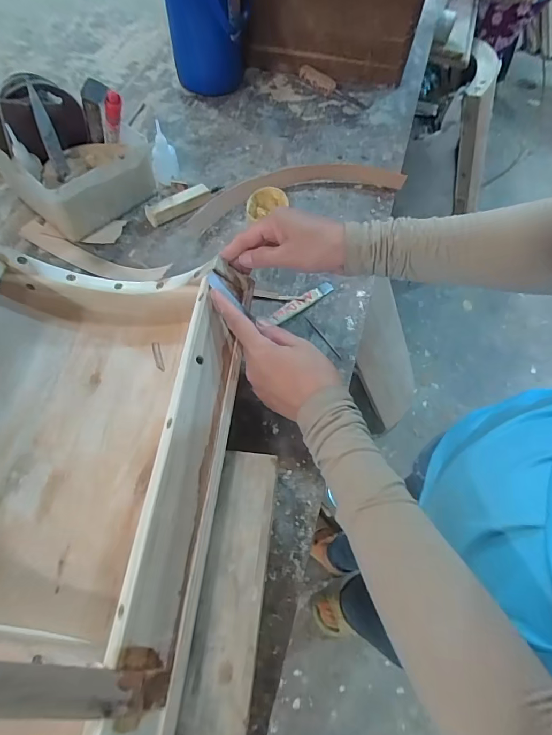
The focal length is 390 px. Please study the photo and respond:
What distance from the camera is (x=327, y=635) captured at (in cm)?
101.3

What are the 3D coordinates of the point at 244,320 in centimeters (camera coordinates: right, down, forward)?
(-2.9, -4.1, 35.1)

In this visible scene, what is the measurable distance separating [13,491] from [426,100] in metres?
1.471

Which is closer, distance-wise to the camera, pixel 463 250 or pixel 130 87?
pixel 463 250

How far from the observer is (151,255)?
535 mm

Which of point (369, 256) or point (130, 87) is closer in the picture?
point (369, 256)

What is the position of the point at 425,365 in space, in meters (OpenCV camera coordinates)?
(0.550, -0.006, 1.432)

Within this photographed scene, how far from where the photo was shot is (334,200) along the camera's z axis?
0.606m

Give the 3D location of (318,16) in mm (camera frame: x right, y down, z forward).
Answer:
(73, -601, 684)

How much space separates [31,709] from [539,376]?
167.5 cm

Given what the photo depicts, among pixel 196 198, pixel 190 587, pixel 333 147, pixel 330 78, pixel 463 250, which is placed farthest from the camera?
pixel 330 78

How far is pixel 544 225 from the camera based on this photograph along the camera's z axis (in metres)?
0.314

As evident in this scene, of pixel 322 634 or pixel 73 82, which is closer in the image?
pixel 73 82

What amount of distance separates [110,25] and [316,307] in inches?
31.69

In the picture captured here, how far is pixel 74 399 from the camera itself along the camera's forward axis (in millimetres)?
419

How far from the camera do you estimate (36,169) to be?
1.689ft

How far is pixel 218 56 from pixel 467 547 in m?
0.843

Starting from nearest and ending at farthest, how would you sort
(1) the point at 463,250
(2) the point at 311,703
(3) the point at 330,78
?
(1) the point at 463,250
(3) the point at 330,78
(2) the point at 311,703

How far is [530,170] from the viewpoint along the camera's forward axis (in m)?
1.983

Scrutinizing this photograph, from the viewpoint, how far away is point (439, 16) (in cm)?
94.5

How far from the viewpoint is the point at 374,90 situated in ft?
2.456

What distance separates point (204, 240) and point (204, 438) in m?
0.336

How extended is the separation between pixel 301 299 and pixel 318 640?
962 mm
